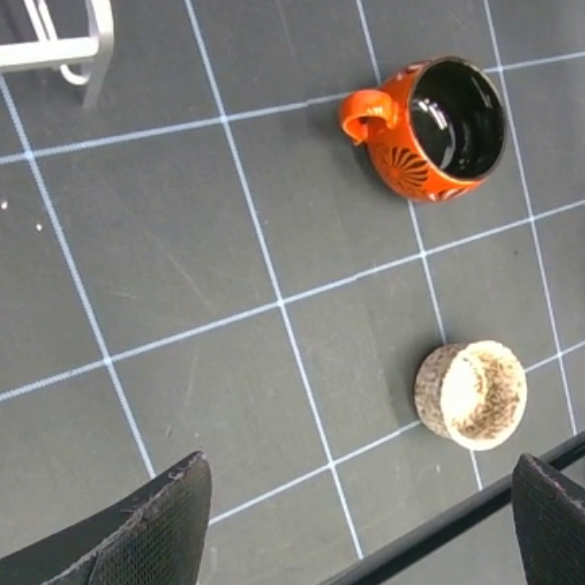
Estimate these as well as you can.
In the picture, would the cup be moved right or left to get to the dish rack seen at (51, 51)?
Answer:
left
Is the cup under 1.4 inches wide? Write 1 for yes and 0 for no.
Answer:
0
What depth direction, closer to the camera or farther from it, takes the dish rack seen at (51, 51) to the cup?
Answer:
farther
